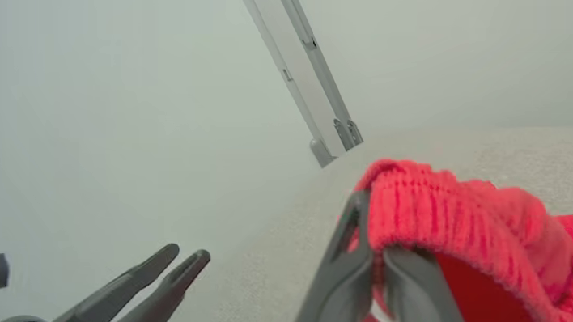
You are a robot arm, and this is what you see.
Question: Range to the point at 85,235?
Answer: The depth is 0.816 meters.

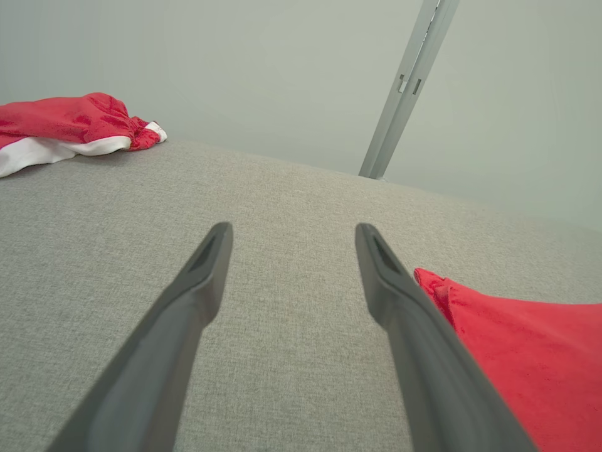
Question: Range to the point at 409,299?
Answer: The depth is 0.083 meters.

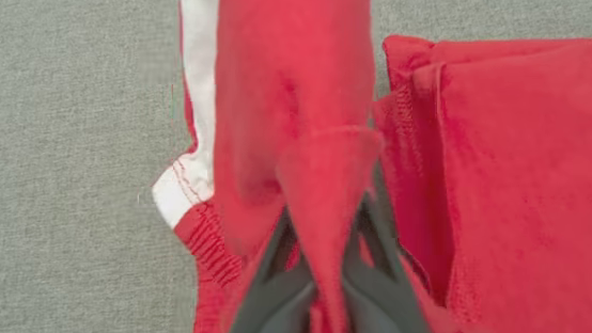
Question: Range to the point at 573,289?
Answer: The depth is 0.186 meters.

